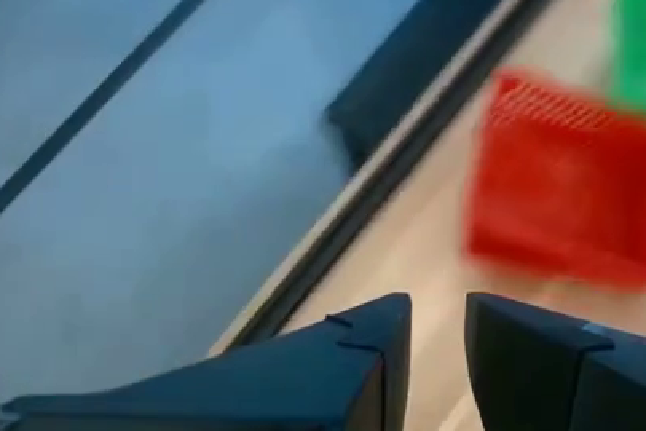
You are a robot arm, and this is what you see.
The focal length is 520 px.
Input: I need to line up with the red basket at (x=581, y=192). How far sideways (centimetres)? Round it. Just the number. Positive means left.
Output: -15
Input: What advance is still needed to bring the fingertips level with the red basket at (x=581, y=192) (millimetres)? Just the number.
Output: 317
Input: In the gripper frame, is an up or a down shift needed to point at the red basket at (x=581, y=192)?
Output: down
